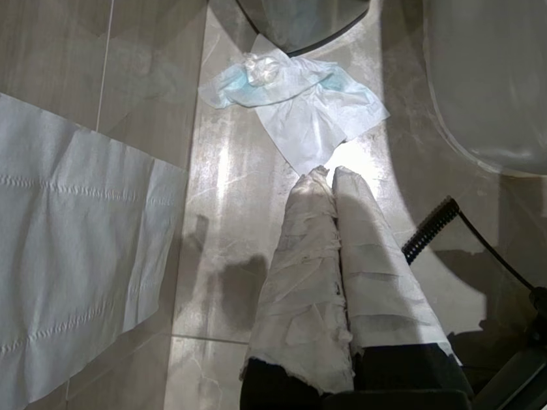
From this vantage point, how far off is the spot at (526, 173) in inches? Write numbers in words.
twenty-four inches
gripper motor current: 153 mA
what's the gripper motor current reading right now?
the gripper motor current is 153 mA.
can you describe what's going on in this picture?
the camera is looking down at a shiny tiled floor, with two gripper fingers wrapped in whitish material reaching toward a crumpled white and light blue piece of tissue-like material. a large white perforated sheet hangs in from the left, and there's a rounded metallic object at the top. a pale, smooth curved fixture is on the right, with a black coiled cable near the gripper.
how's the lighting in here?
dim, with a bright glare spot
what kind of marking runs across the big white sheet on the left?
it has rows of small perforations running across it.
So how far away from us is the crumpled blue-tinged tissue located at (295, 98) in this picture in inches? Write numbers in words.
twenty-five inches
